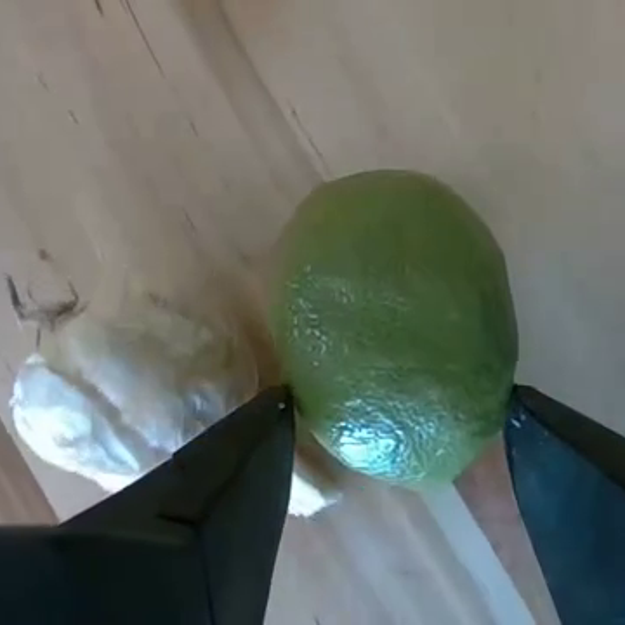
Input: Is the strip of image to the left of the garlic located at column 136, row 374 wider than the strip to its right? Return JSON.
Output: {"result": "no"}
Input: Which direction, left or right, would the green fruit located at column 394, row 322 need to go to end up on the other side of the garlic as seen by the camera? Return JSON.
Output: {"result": "left"}
